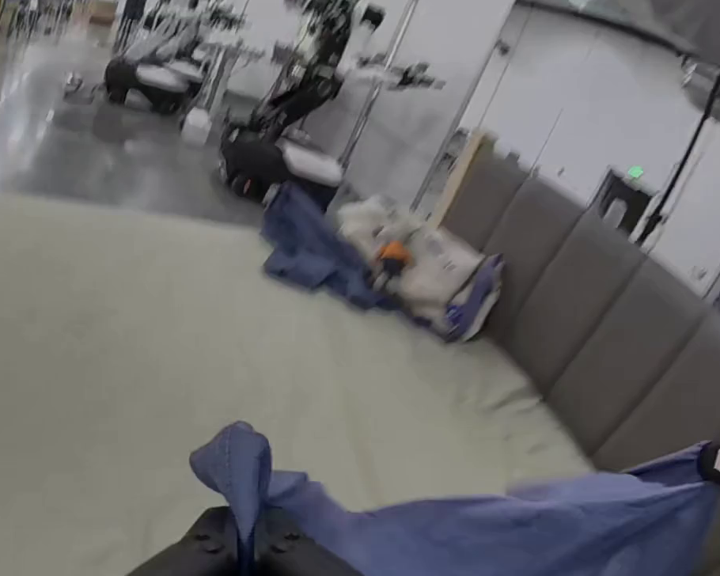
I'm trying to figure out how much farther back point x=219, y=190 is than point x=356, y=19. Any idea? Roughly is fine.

0.3 m

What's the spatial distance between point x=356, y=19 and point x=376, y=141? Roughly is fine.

1.2 m

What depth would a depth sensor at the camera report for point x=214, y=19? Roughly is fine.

3.2 m

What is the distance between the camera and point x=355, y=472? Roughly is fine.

0.5 m

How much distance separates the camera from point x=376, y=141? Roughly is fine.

3.2 m

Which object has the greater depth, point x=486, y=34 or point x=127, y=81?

point x=127, y=81

